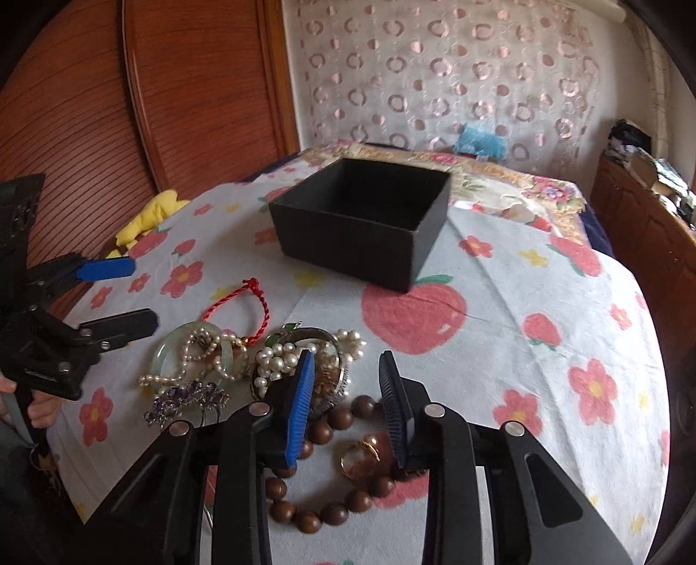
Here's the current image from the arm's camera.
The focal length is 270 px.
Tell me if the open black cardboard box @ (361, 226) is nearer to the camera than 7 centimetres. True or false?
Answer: False
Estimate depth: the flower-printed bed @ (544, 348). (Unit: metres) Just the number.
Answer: 0.15
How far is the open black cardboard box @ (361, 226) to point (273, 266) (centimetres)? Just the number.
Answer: 10
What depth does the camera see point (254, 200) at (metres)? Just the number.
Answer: 0.36
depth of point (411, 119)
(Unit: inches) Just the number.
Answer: 65
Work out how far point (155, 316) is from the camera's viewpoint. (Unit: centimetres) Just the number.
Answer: 13
